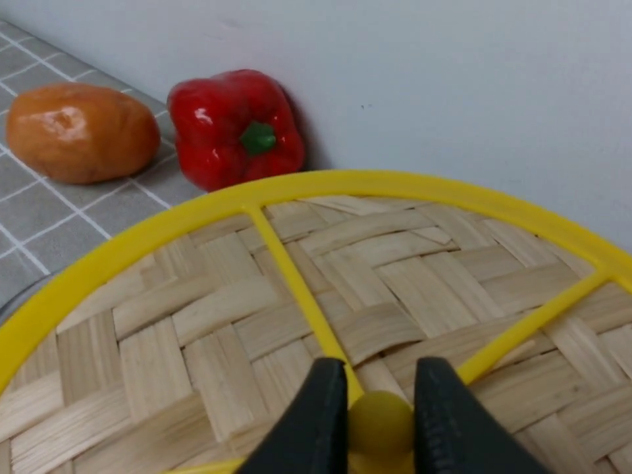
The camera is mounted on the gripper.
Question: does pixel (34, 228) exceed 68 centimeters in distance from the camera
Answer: No

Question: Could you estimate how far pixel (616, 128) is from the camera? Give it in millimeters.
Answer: 242 millimeters

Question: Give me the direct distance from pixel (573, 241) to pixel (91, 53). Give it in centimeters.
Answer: 45.5 centimeters

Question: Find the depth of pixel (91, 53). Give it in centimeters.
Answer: 52.1 centimeters

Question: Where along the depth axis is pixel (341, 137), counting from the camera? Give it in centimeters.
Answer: 36.2 centimeters

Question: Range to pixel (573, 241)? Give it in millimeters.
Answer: 190 millimeters

